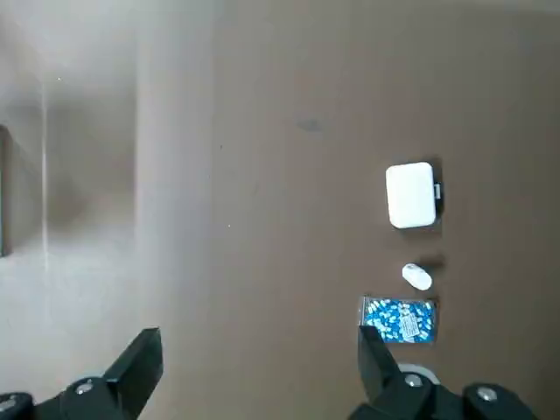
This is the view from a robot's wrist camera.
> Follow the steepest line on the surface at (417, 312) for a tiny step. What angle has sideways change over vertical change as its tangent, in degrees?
84
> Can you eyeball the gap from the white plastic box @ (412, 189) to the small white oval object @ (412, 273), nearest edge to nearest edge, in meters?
0.071
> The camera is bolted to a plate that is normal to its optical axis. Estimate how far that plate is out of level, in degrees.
6
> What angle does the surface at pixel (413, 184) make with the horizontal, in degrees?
8
